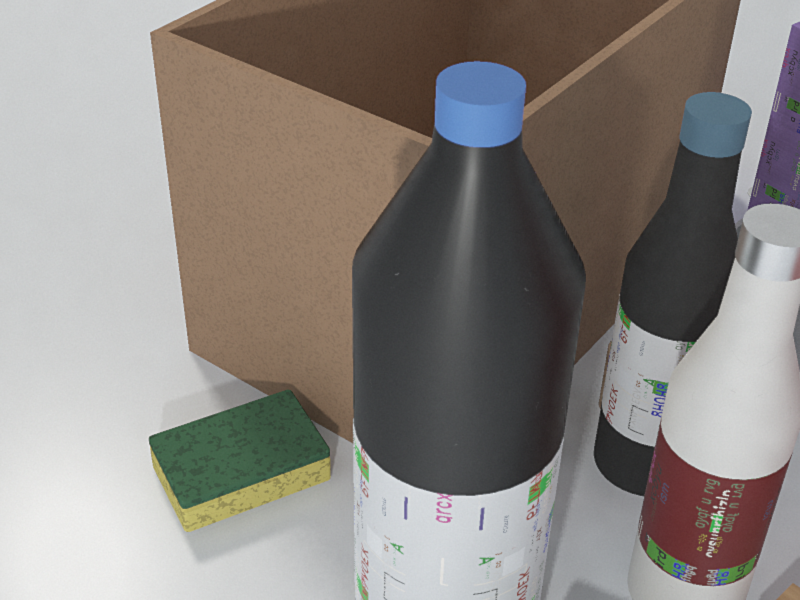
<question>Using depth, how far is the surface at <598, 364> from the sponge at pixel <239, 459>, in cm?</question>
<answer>24.1</answer>
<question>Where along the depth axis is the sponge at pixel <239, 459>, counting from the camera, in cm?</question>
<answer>65.9</answer>
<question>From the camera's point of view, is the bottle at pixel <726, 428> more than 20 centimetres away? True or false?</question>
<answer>True</answer>
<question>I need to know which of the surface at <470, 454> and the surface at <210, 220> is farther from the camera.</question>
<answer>surface at <210, 220></answer>
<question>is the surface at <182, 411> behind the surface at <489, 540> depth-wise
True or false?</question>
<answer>True</answer>
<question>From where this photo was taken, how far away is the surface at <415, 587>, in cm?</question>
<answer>51.1</answer>
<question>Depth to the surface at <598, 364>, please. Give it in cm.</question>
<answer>76.3</answer>
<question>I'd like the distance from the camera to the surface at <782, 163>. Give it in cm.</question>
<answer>80.5</answer>
